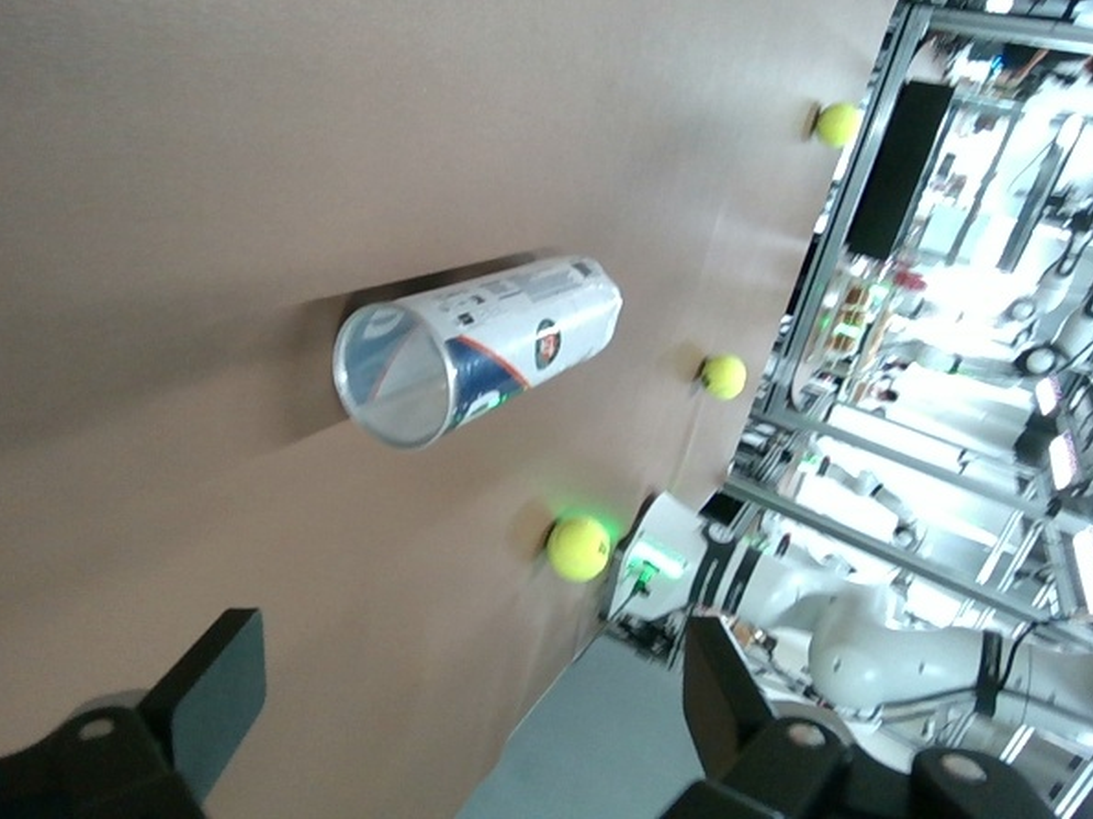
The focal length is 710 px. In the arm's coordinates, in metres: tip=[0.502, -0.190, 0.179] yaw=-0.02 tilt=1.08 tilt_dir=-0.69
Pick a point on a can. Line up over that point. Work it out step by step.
Can: pixel (427, 360)
Spot straight below the gripper: (51, 387)
Gap right in the picture ≈ 0.138 m
Gap up in the picture ≈ -0.055 m, ignoring height (the point only appears above the landing spot because of the viewpoint)
Picture right, in the arm's axes = (cos(yaw), sin(yaw)) = (cos(-0.02), sin(-0.02)) = (1.000, -0.020)
Picture up, in the arm's axes = (-sin(yaw), cos(yaw)) = (0.020, 1.000)
Move = gap right · picture right + gap up · picture up = 0.138 · (1.000, -0.020) + (-0.055) · (0.020, 1.000) = (0.137, -0.058) m
Goal = tip + move = (0.502, -0.190) + (0.137, -0.058) = (0.639, -0.248) m
Distance to move = √(0.137² + (-0.058)²) = 0.149 m
Lined up already (within 0.02 m)? 0.149 ≥ 0.02, so no
